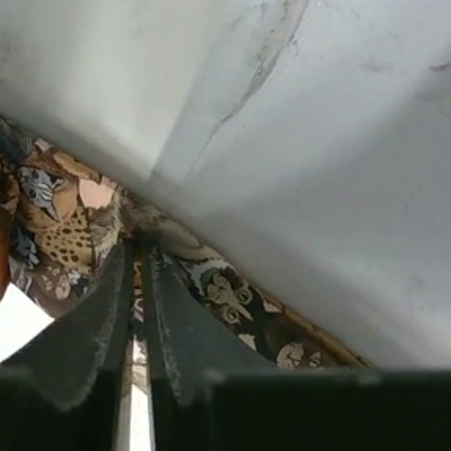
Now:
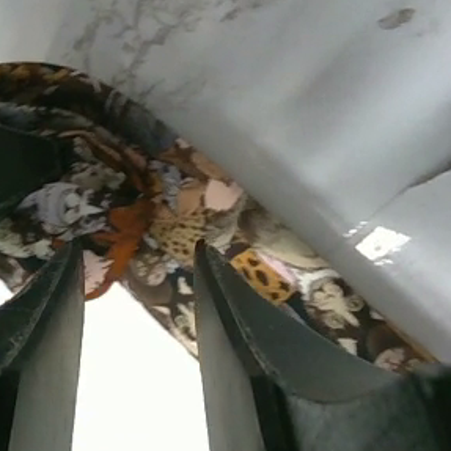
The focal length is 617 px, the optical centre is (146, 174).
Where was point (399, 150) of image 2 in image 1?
[199, 83]
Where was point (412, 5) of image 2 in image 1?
out of view
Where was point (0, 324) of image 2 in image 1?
on the gripper
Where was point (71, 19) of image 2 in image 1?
out of view
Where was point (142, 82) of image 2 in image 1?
out of view
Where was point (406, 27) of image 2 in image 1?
out of view
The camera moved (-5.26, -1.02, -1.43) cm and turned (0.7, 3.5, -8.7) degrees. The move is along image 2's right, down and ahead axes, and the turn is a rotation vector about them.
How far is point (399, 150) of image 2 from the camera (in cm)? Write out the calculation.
In image 1: (199, 83)
Lens distortion: small
Without the rotation = (199, 83) rotated by (-0.7, -3.5, 8.7) degrees = (174, 97)
Parallax in x = 174 - 399 = -225 px
Pixels from centre = 174 - 146 = 28 px
Depth = (focal length × move right - pixels from centre × move ahead) / parallax = (617 × (-5.26) - 28 × (-1.43)) / (-225) = (-3245.42 - (-40.04)) / (-225) = -3205.38 / (-225) = 14.2 cm
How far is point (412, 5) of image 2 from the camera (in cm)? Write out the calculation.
In image 1: out of view, so can't triangulate
Depth ≈ 12.8 cm
